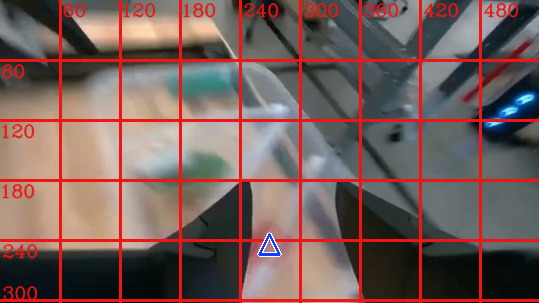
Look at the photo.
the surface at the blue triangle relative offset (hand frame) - left: 0.9 centimeters / down: 17.4 centimeters / forward: 18.0 centimeters
